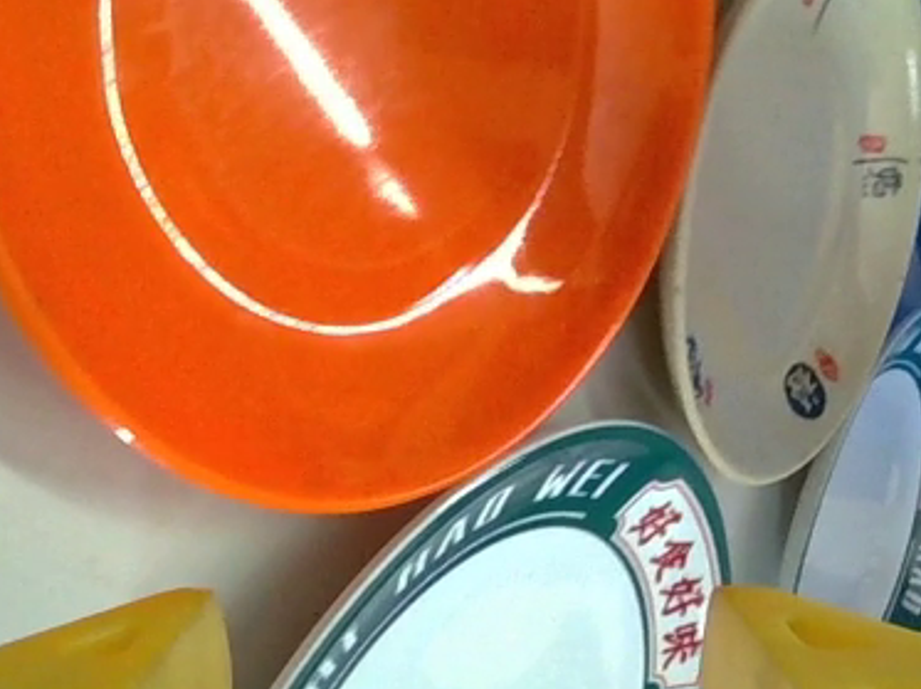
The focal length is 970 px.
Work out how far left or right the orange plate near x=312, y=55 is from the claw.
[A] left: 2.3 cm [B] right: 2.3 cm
A
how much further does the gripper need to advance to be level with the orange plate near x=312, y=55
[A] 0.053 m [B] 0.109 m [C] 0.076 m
C
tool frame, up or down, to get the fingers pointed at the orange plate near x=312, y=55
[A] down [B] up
B
